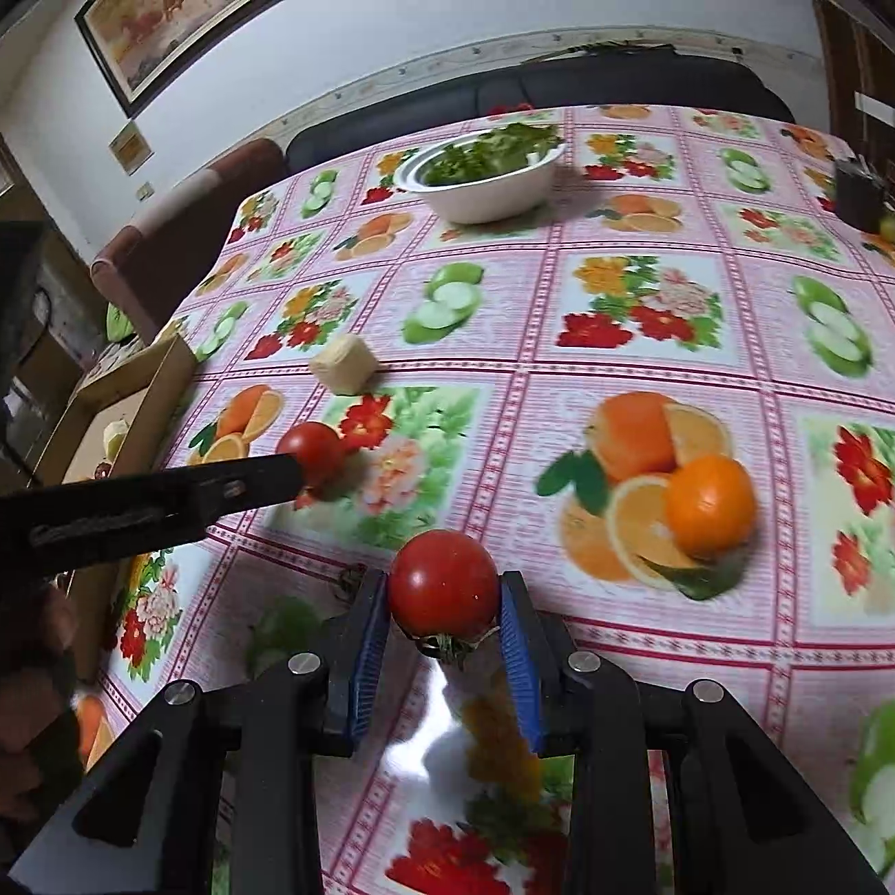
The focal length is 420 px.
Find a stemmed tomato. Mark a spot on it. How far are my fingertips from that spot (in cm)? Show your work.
Where the fingertips would meet: pixel (444, 590), depth ≈ 12.9 cm
Stemmed tomato: pixel (443, 586), depth ≈ 10.4 cm
Ahead = object depth - fingertip depth = 10.4 - 12.9 = -2.5 cm
Right of the fingertips ≈ 0.0 cm
Down from the fingertips ≈ -0.8 cm
Distance = √(ahead² + right² + down²) = √((-2.5)² + 0.0² + (-0.8)²) = 2.6 cm
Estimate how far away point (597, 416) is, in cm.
17.6
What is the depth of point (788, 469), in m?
0.129
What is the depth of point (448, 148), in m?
0.298
